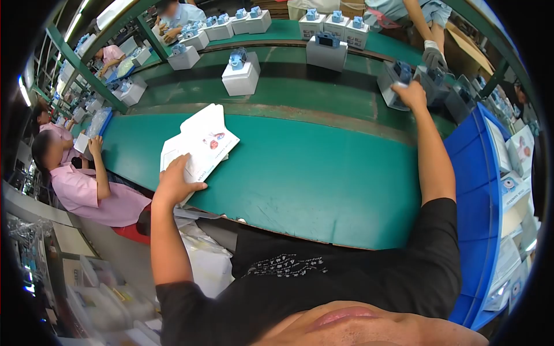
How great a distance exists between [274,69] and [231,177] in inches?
18.19

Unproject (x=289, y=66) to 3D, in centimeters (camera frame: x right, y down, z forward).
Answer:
(5.4, -43.2, 59.8)

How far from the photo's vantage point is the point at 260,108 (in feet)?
1.69

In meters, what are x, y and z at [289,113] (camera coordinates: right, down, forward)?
(0.040, -0.184, 0.496)

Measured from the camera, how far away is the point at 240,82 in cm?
50.9

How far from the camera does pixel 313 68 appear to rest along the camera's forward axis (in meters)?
0.57

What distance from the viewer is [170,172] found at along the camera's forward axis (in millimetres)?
381

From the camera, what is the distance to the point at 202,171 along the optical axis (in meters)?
0.45

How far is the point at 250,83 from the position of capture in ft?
1.68

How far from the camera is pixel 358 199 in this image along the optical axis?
39.6cm

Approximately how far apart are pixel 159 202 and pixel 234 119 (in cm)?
32.5

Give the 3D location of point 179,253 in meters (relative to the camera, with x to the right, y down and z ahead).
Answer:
(-0.217, 0.175, 0.331)

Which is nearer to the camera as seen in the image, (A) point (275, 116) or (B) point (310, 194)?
(B) point (310, 194)

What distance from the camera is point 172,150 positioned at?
49.8 cm

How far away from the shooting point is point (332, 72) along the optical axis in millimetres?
554

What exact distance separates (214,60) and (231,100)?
1.403ft

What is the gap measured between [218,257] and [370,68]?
3.640 ft

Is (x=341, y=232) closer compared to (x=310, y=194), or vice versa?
(x=341, y=232)

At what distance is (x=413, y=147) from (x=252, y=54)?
61.4 cm

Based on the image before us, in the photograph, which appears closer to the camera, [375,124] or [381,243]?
[381,243]

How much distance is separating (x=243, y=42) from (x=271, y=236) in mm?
902
